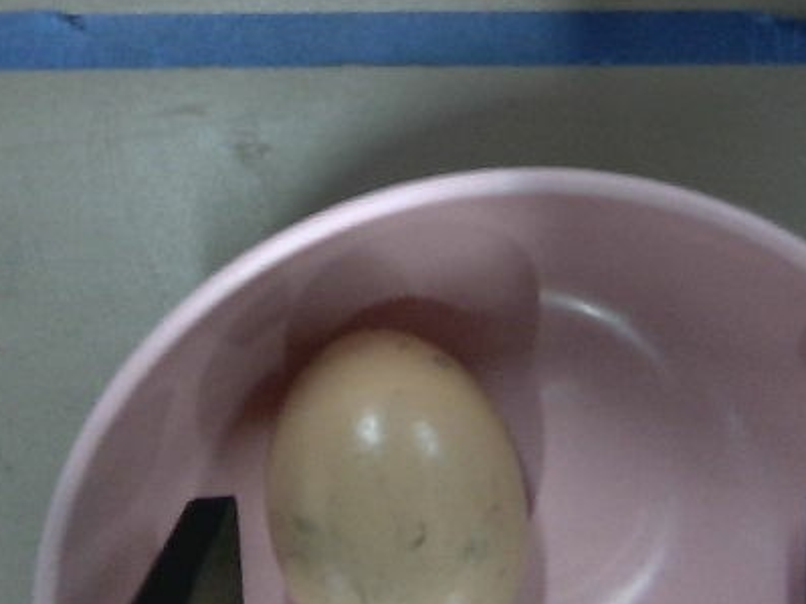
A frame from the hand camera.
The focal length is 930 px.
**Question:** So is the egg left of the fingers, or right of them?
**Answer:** left

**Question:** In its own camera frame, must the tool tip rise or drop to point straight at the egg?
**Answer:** up

